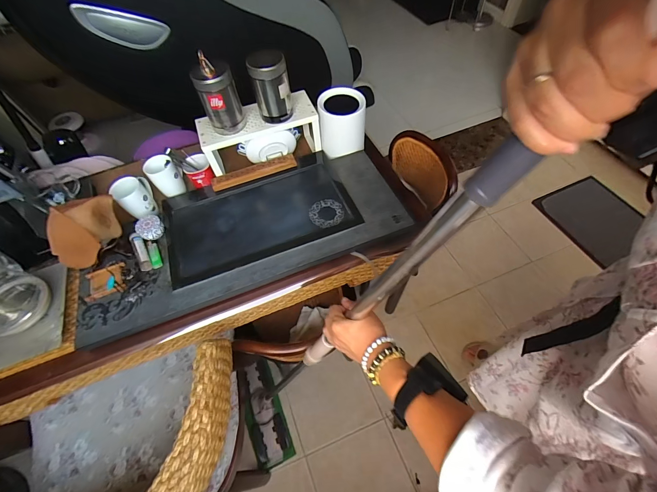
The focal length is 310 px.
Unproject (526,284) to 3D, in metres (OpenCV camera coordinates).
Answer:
(0.867, 0.167, 1.361)

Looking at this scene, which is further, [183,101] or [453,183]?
[183,101]

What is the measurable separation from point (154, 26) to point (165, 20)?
0.048 meters

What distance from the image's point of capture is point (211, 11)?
1079 mm

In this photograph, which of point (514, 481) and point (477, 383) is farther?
point (477, 383)

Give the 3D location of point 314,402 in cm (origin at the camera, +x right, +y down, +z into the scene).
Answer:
(-5.2, 57.1, 113.6)

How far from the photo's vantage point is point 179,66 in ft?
3.946

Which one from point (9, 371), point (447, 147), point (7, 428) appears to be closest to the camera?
point (9, 371)

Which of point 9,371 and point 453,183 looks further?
point 453,183

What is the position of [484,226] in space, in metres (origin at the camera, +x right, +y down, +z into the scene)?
(0.758, -0.096, 1.509)

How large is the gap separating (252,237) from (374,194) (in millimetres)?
336

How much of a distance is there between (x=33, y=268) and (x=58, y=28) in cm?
73.0

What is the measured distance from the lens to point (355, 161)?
89.1 centimetres

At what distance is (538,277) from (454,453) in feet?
4.446

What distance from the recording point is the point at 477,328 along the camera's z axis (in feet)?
4.001

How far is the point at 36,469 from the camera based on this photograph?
76.2cm

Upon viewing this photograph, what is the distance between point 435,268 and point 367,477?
0.858 metres

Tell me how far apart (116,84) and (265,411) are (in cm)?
133.6

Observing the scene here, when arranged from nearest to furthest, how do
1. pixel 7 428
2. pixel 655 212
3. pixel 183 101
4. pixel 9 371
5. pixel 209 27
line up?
1. pixel 655 212
2. pixel 9 371
3. pixel 7 428
4. pixel 209 27
5. pixel 183 101

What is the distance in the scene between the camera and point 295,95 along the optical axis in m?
0.863

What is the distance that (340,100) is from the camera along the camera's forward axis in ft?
2.909

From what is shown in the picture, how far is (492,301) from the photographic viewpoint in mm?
1314

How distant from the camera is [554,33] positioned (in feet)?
0.549
